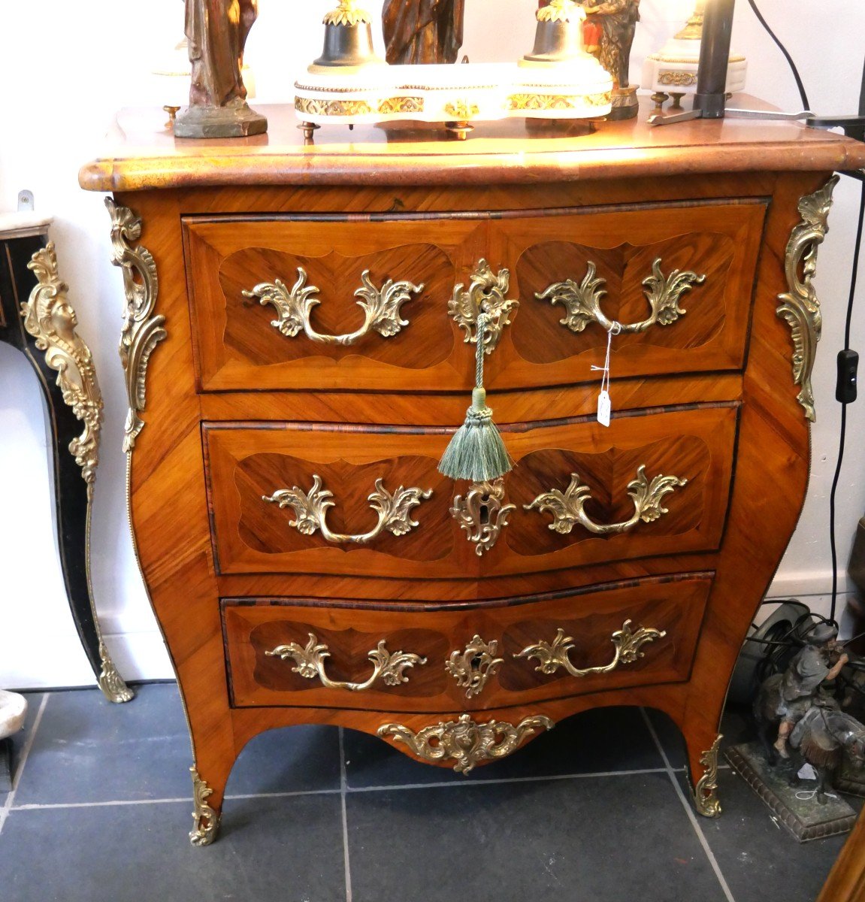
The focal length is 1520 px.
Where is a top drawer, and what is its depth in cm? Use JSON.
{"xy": [445, 258], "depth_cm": 182.1}
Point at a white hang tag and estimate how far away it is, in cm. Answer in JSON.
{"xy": [606, 380], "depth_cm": 191.2}
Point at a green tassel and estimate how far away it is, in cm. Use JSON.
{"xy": [476, 437], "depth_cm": 183.3}
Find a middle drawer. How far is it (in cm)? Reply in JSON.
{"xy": [455, 522], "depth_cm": 197.0}
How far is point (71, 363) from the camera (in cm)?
226.9
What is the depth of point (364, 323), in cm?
185.0
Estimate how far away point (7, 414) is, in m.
2.419
